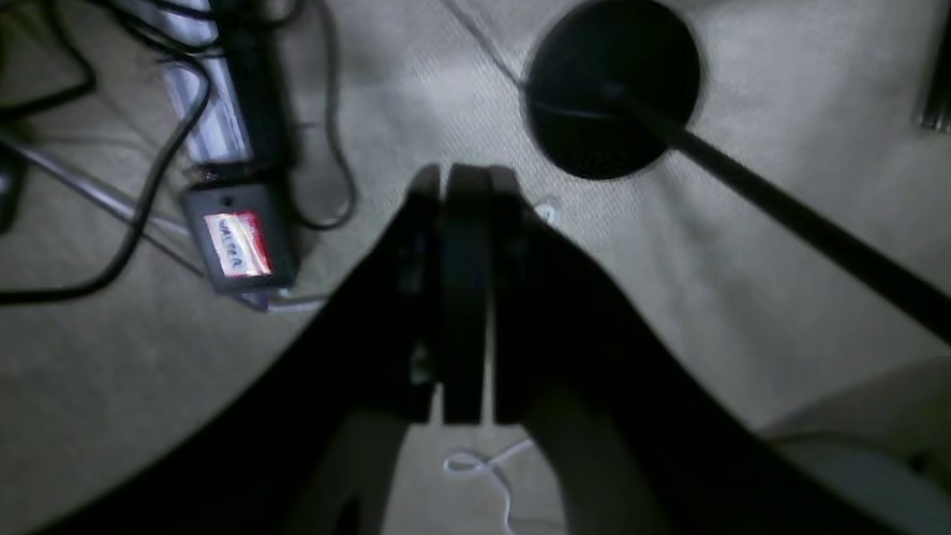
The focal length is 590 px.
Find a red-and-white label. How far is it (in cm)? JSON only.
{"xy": [238, 238], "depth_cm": 65.3}
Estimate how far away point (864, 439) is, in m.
1.121
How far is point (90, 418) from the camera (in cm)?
85.4
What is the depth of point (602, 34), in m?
0.654
